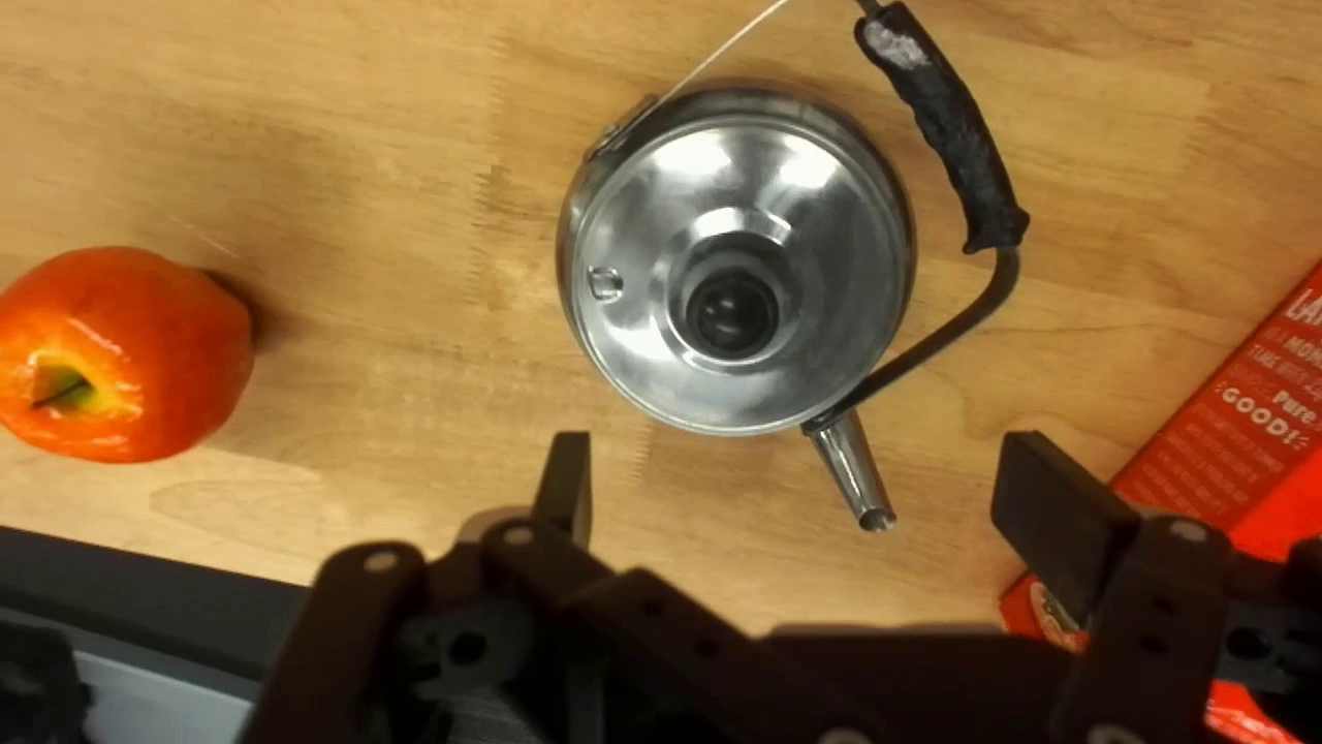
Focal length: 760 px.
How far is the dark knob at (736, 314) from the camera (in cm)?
20.9
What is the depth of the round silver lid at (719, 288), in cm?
22.3
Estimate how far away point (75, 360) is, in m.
0.240
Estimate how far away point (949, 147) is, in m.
0.210
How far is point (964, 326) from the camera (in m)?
0.243
